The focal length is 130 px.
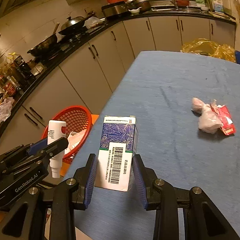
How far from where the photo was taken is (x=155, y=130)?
29.4cm

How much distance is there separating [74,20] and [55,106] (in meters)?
0.96

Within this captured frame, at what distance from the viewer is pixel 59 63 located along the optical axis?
0.81 meters

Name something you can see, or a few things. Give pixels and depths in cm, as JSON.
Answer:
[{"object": "tabletop", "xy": [189, 85], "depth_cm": 35.0}]

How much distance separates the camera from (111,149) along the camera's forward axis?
11.9 cm

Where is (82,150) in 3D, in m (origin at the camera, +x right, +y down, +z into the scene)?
(-0.096, 0.079, 0.314)

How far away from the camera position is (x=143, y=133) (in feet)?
0.98

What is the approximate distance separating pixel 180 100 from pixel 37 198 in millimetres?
362

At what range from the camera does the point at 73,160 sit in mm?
305

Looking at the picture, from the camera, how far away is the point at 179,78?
37.8cm

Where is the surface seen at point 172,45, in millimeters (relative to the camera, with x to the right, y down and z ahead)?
(686, -951, 1338)

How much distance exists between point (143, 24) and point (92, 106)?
120.7 centimetres

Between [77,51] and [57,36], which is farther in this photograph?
[57,36]

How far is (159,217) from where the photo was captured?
0.161ft

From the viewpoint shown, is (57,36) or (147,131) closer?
(147,131)

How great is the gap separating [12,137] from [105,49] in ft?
3.88

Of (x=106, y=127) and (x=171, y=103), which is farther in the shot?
(x=171, y=103)

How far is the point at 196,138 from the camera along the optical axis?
0.25 metres
